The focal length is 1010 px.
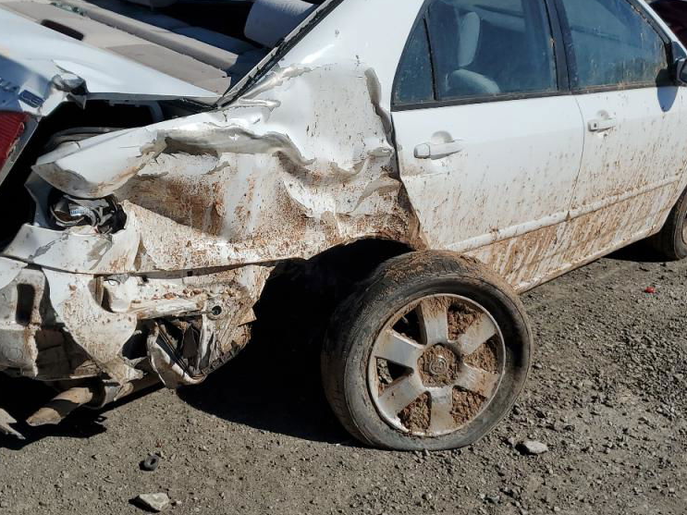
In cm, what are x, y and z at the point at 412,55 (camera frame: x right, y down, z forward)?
(23, -67, 334)

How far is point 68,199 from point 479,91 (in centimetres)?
161

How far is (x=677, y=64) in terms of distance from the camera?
459 cm

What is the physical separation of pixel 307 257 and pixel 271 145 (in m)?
0.40

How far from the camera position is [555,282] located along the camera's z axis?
5.14 meters

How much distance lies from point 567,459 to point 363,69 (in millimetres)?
1559

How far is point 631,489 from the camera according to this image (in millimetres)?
3504

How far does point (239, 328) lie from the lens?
3017 millimetres

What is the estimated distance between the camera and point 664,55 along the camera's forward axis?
15.1 feet

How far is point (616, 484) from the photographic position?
3.53 metres

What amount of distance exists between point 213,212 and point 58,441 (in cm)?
103

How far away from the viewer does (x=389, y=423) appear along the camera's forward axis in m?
3.41

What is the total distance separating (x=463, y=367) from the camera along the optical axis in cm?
351

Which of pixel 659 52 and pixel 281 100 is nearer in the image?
pixel 281 100

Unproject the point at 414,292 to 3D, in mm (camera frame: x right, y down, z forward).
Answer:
(229, 112, 3284)

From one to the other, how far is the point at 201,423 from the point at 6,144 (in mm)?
1339

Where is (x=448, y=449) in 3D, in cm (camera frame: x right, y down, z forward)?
(36, 66, 356)

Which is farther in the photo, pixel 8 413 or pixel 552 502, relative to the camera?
pixel 552 502

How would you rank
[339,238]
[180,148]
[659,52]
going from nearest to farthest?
[180,148], [339,238], [659,52]

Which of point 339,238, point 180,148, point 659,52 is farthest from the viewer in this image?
point 659,52

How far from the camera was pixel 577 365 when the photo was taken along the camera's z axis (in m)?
4.33

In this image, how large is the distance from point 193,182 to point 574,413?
6.34ft

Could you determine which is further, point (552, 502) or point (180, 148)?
point (552, 502)
